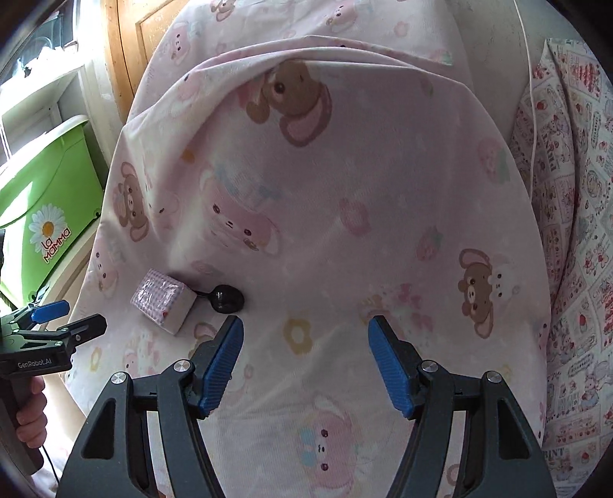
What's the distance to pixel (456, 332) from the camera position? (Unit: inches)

approximately 7.0 in

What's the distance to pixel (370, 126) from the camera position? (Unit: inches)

approximately 4.1 in

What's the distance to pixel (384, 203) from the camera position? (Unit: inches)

approximately 5.4 in

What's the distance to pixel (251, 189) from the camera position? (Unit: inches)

approximately 5.6 in

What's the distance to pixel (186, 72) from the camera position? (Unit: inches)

approximately 9.7 in

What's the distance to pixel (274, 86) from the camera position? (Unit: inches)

approximately 3.7 in

